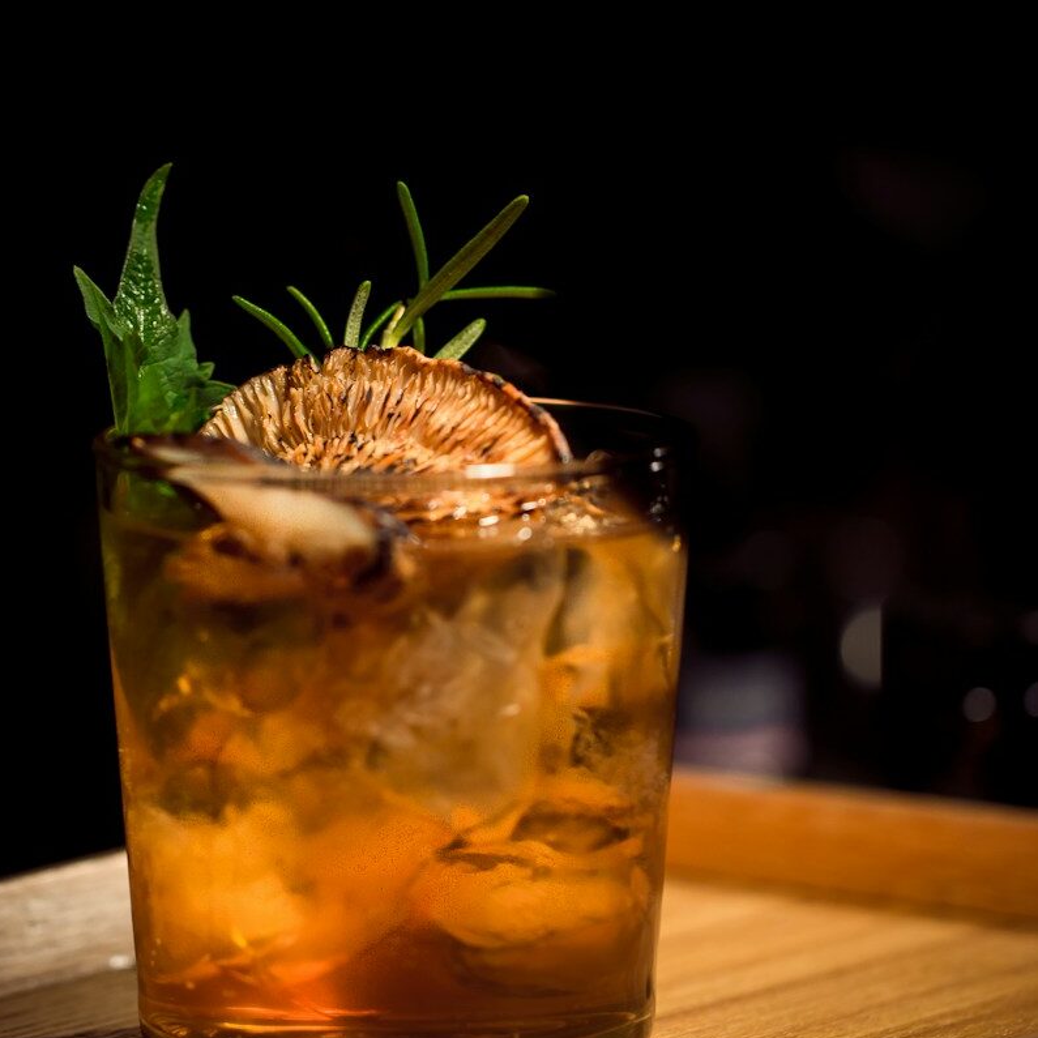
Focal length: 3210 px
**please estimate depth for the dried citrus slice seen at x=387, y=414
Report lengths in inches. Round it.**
19 in

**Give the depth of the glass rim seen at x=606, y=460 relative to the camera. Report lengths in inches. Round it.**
18 in

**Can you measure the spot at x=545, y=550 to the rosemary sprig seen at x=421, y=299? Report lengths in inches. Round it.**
2 in

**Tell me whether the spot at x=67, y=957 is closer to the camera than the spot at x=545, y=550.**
no

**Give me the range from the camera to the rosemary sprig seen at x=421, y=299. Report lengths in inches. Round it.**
19 in

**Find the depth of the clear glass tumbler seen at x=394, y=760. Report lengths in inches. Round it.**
18 in

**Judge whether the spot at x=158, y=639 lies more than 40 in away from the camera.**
no

